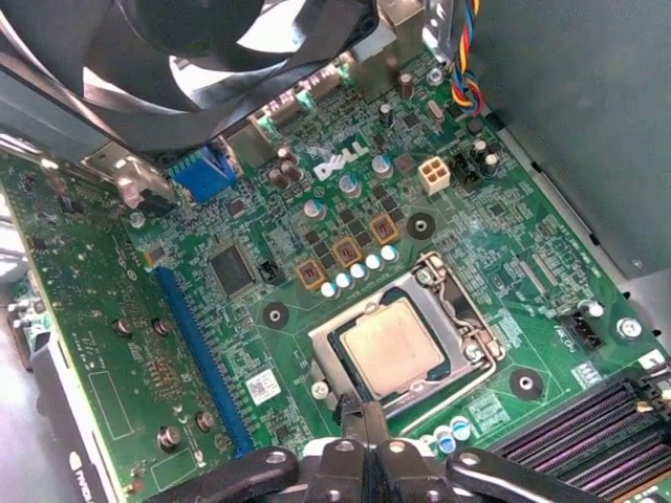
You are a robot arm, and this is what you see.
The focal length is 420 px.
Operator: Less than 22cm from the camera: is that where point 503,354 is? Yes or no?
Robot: yes
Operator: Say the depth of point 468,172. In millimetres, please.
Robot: It's about 175mm away.
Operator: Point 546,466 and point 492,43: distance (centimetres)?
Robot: approx 16.4cm
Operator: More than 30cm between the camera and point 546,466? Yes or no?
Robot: no
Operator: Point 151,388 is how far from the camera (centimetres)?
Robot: 14.5cm, roughly.
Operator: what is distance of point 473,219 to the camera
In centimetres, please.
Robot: I'd estimate 18.1cm.
